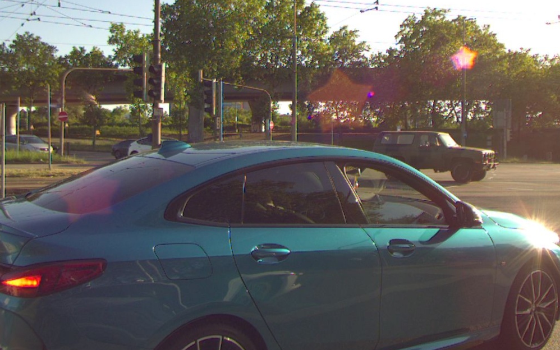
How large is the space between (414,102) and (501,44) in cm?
2082

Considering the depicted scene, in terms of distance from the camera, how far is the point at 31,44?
70254 mm

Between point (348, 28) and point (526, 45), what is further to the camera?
point (348, 28)

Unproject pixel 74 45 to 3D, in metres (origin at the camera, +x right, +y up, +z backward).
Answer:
(-21.88, 13.16, -56.75)

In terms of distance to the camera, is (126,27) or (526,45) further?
(526,45)

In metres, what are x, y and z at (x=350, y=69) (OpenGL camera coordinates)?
(9.66, 14.09, -76.46)

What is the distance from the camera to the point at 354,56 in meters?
76.8

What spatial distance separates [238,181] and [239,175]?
122mm

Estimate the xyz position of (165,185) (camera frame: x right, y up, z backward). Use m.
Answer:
(-0.55, -0.05, -2.60)

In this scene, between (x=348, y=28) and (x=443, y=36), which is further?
(x=348, y=28)

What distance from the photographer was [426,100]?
2718 inches

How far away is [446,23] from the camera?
68.8 metres

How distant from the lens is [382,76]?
242 ft

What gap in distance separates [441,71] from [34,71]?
52.8 metres

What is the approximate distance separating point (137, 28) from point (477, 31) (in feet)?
167

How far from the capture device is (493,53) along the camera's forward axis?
68.2 m

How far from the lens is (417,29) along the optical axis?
69568 millimetres

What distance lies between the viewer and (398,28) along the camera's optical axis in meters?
74.7

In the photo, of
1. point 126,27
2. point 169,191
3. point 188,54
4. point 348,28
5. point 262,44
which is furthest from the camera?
point 348,28

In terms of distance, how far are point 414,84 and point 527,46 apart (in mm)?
15031

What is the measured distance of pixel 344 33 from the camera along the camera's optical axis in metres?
76.8

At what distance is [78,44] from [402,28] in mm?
42634

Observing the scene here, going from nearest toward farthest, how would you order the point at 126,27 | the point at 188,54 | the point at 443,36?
1. the point at 188,54
2. the point at 126,27
3. the point at 443,36
